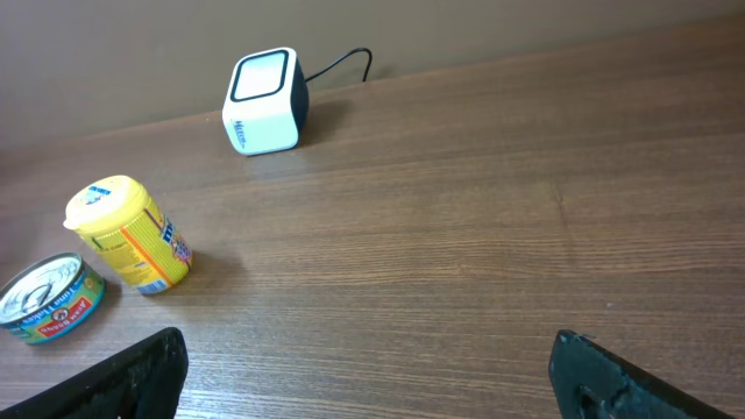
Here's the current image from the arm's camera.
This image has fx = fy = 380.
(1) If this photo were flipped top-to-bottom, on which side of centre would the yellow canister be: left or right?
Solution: left
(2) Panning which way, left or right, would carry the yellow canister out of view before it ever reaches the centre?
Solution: right
